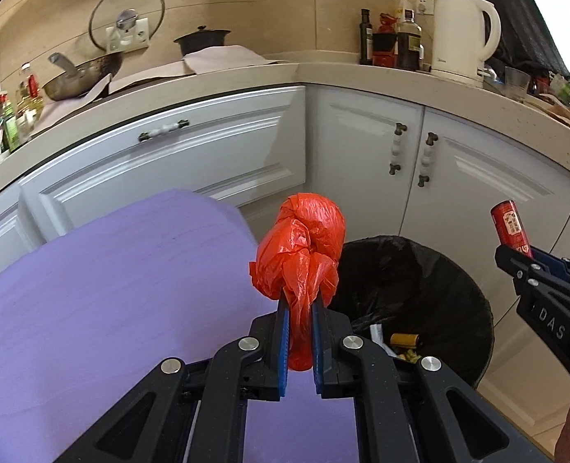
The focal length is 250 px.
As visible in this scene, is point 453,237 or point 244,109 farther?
point 244,109

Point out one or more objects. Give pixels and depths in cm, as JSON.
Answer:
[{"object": "red plastic bag", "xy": [299, 252], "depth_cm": 12.2}, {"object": "purple tablecloth", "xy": [91, 305], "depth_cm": 20.4}, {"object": "black-lined trash bin", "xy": [440, 284], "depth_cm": 32.7}]

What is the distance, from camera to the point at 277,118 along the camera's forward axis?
63.2 centimetres

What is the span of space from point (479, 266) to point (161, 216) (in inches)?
23.45

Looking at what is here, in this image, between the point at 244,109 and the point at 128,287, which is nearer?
the point at 128,287

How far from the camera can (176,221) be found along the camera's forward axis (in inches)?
12.33

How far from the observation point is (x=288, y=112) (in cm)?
63.7

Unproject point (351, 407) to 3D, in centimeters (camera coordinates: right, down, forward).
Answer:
(4.1, 11.4, 13.0)

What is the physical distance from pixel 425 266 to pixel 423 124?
28.4 centimetres

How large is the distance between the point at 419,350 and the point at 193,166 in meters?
0.609

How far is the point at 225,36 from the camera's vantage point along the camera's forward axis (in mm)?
892

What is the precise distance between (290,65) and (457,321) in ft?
2.323

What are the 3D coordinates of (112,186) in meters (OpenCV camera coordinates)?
(-0.396, -0.103, 0.474)

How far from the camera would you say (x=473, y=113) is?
11.62 inches

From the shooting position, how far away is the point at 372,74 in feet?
1.421

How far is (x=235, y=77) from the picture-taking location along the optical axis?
0.535m

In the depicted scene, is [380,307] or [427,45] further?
[427,45]

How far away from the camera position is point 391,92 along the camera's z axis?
1.381 ft
